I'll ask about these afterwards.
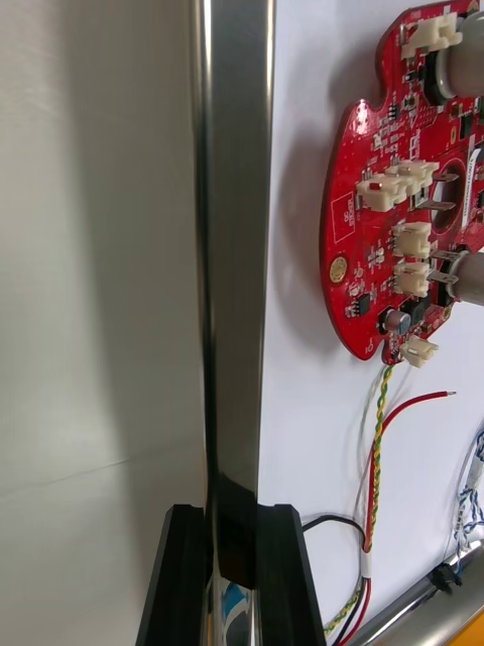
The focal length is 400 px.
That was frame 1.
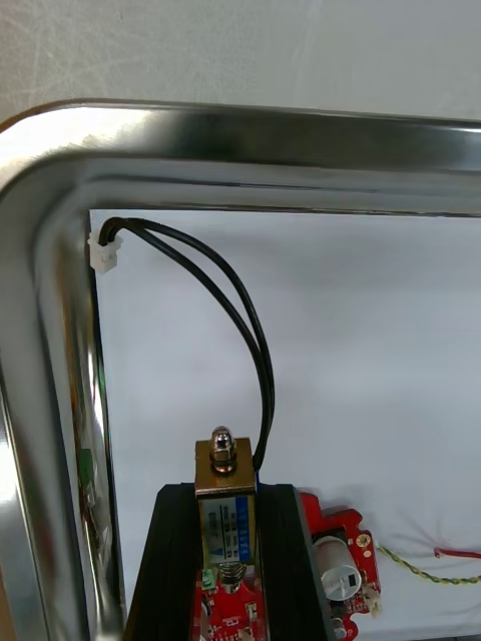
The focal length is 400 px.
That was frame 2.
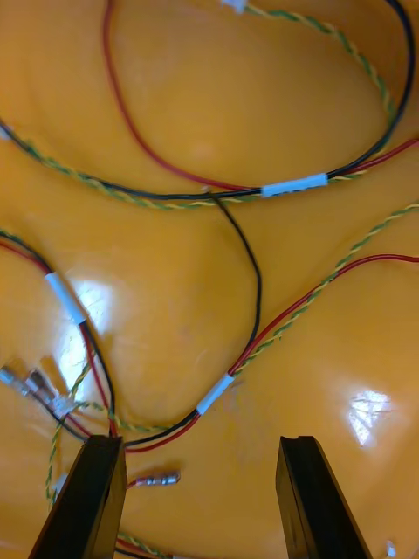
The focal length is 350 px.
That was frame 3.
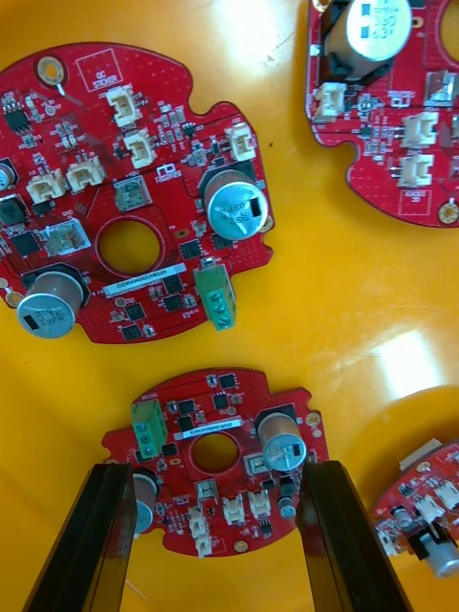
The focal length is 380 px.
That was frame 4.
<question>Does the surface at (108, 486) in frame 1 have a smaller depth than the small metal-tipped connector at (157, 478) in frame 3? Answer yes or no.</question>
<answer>Yes</answer>
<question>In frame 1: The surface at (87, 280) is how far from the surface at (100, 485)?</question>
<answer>0.071 meters</answer>
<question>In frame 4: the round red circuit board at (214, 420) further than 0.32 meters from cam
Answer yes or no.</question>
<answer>No</answer>
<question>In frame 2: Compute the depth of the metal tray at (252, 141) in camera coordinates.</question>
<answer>0.086 meters</answer>
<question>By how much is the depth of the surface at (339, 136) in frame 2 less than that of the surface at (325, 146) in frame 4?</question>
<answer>0.020 meters</answer>
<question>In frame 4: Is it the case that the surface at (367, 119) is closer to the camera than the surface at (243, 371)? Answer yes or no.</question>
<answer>Yes</answer>
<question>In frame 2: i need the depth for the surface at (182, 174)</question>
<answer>0.093 meters</answer>
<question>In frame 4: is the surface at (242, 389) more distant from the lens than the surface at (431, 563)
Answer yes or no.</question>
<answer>No</answer>
